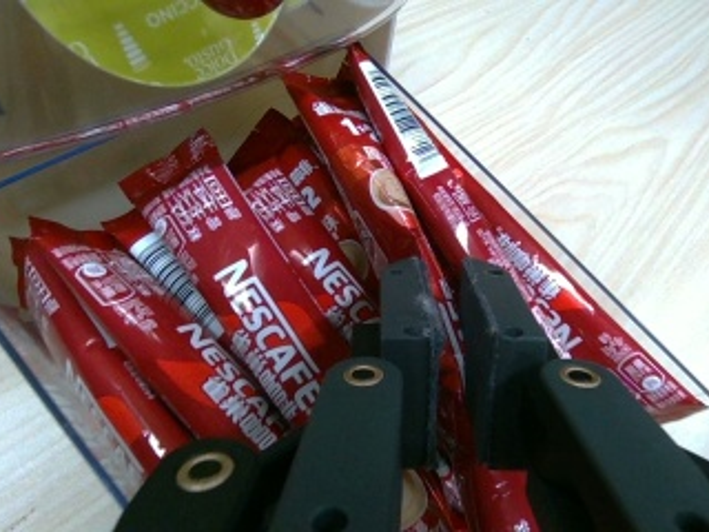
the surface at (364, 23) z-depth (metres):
0.130
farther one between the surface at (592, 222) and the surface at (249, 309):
surface at (592, 222)
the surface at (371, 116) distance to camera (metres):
0.126
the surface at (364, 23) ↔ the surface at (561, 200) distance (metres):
0.157
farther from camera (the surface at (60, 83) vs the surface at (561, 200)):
surface at (561, 200)
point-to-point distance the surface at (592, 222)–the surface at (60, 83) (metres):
0.227
